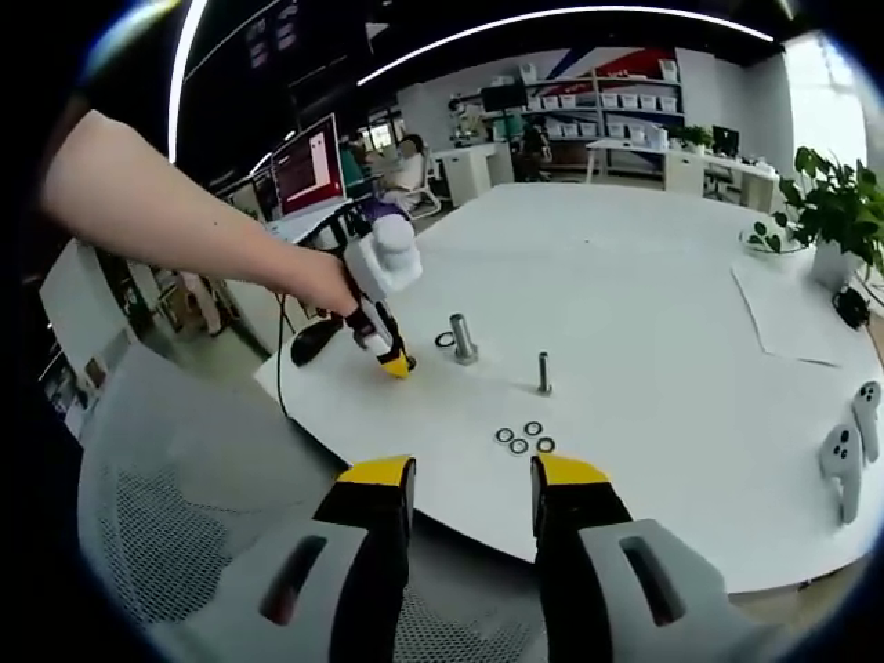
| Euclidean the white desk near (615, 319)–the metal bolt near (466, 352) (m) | 0.218 |
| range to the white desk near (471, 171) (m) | 3.379 |
